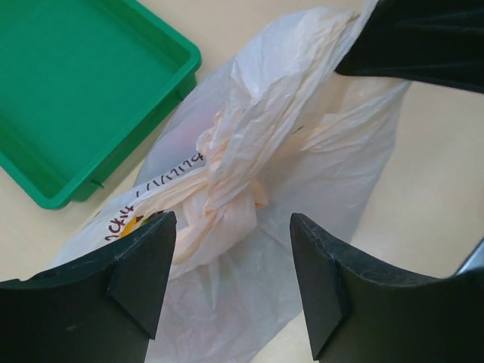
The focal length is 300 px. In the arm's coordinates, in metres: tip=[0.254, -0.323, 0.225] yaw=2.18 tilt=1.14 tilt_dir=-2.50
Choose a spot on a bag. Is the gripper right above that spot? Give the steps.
Bag: at (277, 136)
Where the gripper would land: (250, 242)
Offset right in the image ≈ 0.023 m
Offset up in the image ≈ 0.031 m
Image right, in the arm's axes = (cos(yaw), sin(yaw)) = (cos(2.18), sin(2.18)) = (-0.572, 0.820)
Image up, in the arm's axes = (-sin(yaw), cos(yaw)) = (-0.820, -0.572)
Move = offset right × image right + offset up × image up = 0.023 × (-0.572, 0.820) + 0.031 × (-0.820, -0.572) = (-0.039, 0.001) m
New position = tip + move = (0.254, -0.323) + (-0.039, 0.001) = (0.215, -0.322) m
Distance to move = √((-0.039)² + 0.001²) = 0.039 m
Lined up (within 0.02 m)? 0.039 ≥ 0.02, so no
